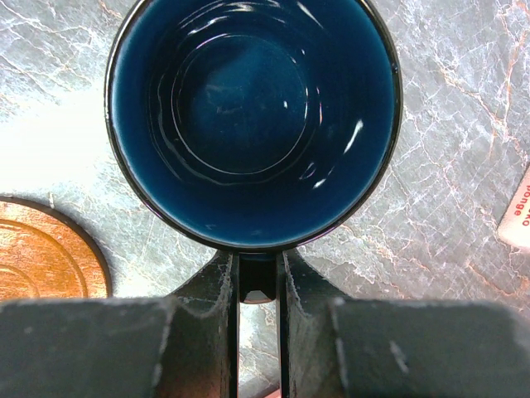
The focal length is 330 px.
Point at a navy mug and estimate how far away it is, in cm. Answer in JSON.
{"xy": [252, 109], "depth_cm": 16.3}
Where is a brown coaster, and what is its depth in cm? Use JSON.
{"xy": [50, 259], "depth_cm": 17.0}
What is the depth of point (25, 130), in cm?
16.6
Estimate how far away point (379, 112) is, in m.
0.11
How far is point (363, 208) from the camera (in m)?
0.22
